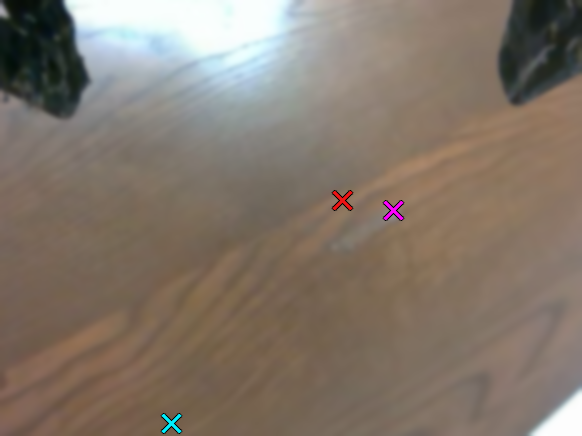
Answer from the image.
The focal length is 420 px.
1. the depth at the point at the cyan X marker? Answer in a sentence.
The distance from the camera to the point at the cyan X marker is 36 cm.
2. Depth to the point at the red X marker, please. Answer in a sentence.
The camera is separated from the point at the red X marker by 41 cm.
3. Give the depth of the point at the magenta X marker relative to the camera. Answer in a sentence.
The depth of the point at the magenta X marker is 43 cm.
